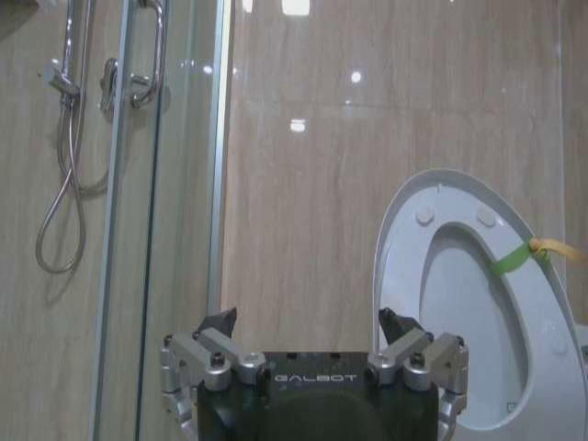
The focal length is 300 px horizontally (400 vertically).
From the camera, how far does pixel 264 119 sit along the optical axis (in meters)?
0.965

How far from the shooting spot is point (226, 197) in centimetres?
95.7

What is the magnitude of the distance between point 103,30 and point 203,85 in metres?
0.425

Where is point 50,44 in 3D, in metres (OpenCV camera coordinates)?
(-0.804, -0.444, 0.982)

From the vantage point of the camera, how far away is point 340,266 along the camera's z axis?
36.51 inches

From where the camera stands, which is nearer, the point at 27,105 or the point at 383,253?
the point at 383,253

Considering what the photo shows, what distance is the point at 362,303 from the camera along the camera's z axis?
3.011ft

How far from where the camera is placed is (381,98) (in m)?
0.954

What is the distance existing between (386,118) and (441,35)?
0.280 m

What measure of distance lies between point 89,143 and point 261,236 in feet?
1.923

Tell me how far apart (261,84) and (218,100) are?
0.150 meters

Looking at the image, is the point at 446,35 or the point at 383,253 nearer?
the point at 383,253

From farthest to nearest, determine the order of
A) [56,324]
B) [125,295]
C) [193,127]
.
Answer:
[56,324] > [193,127] > [125,295]

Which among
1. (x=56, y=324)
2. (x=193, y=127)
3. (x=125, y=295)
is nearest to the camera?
(x=125, y=295)

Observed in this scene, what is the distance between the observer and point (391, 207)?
0.654 meters

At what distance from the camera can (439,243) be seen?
2.141 feet

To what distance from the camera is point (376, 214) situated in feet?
3.067

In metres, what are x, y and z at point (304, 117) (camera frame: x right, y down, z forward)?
(0.031, -0.259, 0.959)

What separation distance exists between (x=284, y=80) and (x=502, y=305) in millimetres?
759

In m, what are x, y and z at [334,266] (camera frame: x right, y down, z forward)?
(0.125, 0.099, 0.927)

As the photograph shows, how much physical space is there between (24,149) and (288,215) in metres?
0.859

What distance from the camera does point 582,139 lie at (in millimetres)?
865

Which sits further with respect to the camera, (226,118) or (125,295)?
(226,118)
